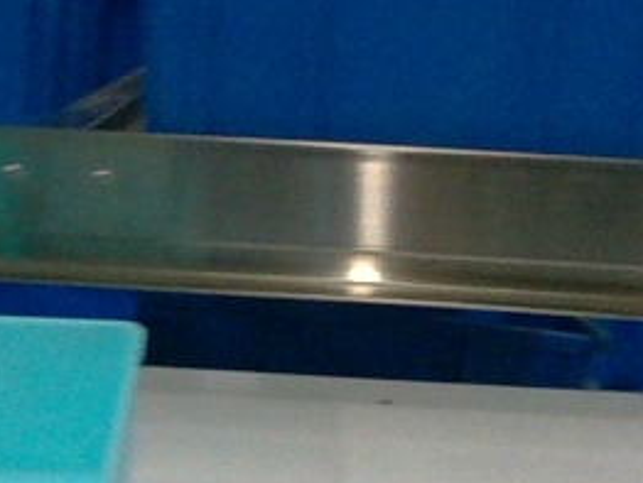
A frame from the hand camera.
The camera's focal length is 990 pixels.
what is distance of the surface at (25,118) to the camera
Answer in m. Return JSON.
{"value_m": 0.758}
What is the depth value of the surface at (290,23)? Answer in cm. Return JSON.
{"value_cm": 60.0}
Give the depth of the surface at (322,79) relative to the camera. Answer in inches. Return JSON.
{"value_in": 24.1}
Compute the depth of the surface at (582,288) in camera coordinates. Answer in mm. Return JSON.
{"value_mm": 642}
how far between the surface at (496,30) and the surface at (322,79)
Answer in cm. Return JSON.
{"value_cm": 10.6}
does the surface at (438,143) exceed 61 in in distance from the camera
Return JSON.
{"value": false}
